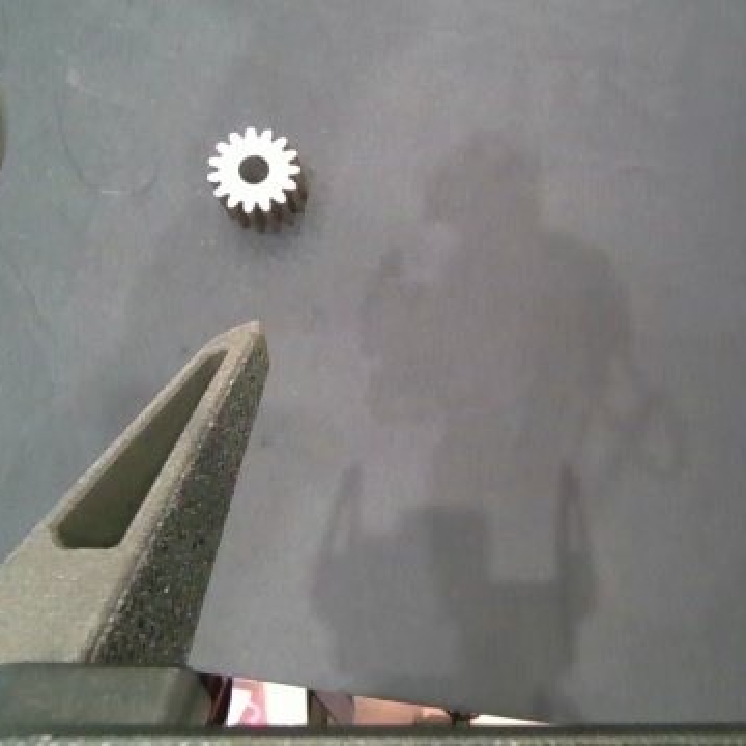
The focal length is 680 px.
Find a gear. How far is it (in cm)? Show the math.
Pixel: (257, 179)
Edges: (224, 206), (295, 152)
Size in pixels = sqrt((295 - 224)**2 + (206 - 152)**2) = 89 px
True size ~ 4.2 cm
Depth = focal length * true size / size in pixels = 680 * 4.2 / 89 = 32.1 cm
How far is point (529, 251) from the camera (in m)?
0.344
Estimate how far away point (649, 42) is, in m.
0.367
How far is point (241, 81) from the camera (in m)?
0.348
